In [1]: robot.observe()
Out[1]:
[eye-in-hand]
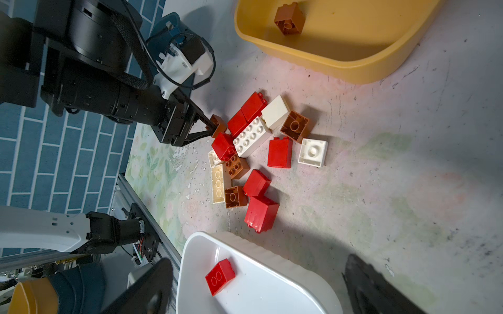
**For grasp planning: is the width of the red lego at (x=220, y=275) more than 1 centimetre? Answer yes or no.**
Yes.

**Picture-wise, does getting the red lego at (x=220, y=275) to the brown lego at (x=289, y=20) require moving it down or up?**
Up.

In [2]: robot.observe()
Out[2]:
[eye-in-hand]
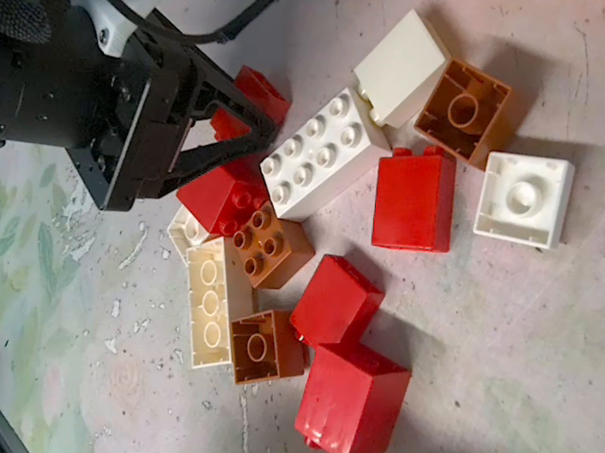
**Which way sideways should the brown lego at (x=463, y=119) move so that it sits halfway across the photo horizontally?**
Left.

